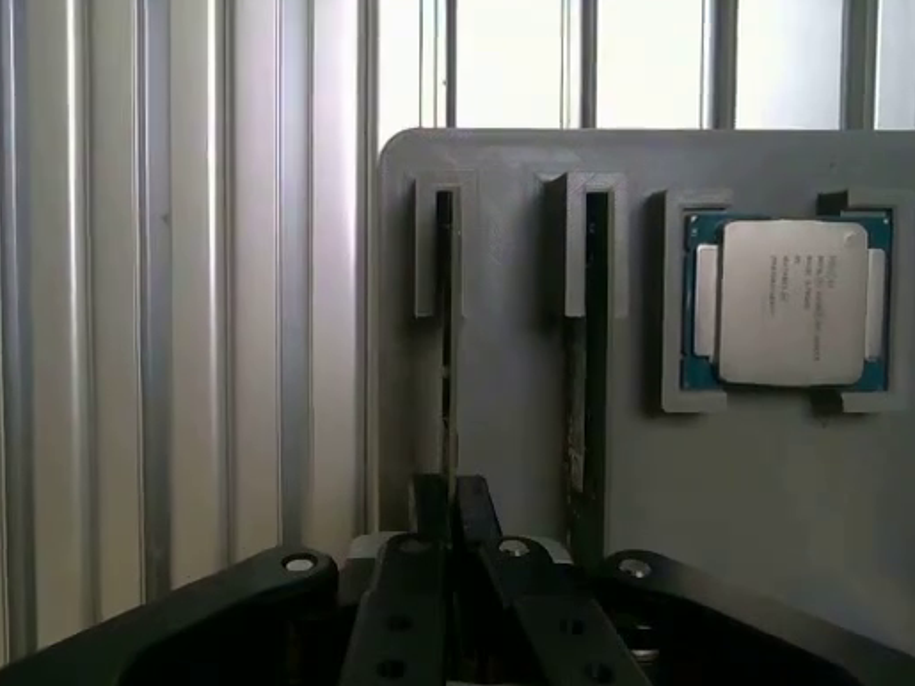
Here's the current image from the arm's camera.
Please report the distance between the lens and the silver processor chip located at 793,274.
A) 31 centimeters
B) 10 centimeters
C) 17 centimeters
C) 17 centimeters
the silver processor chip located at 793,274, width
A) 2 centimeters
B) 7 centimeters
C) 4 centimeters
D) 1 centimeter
C) 4 centimeters
